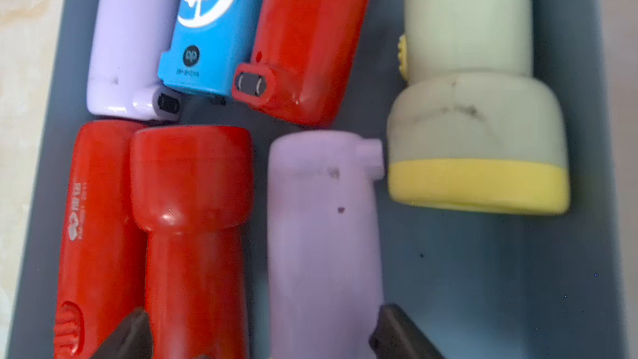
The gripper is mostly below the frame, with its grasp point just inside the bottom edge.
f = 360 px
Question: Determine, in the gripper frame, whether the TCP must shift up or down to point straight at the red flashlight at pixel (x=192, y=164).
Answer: up

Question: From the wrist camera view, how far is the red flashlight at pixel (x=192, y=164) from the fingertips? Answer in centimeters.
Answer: 5.4

